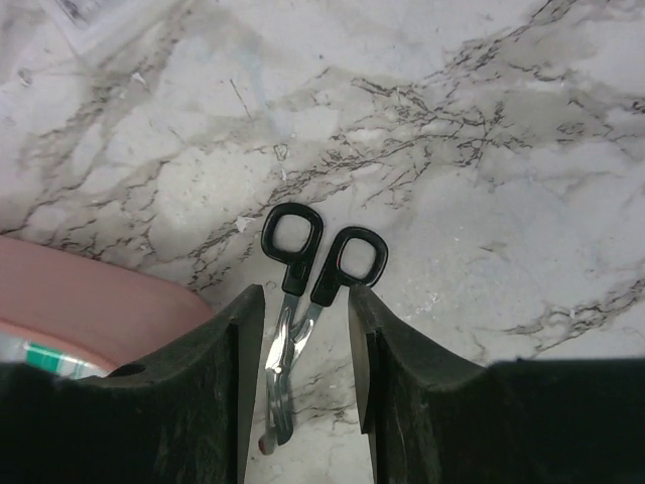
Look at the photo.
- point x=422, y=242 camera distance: 21.4 centimeters
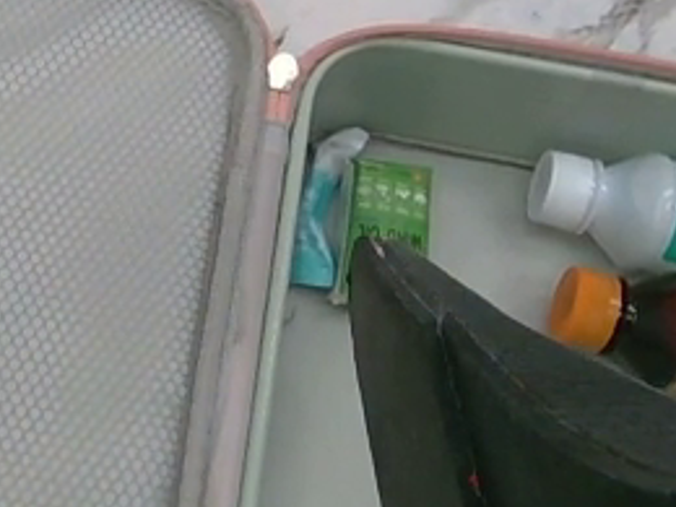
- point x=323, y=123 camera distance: 40.5 centimeters
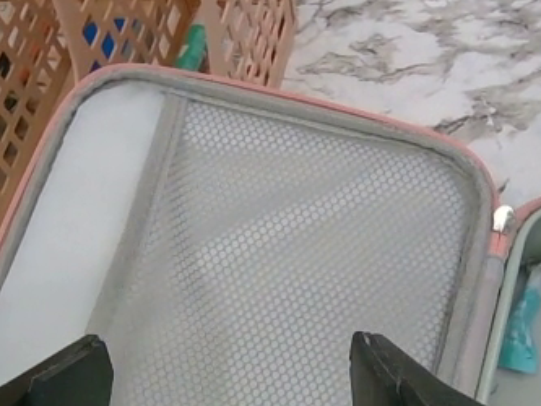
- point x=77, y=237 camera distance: 29.9 centimeters
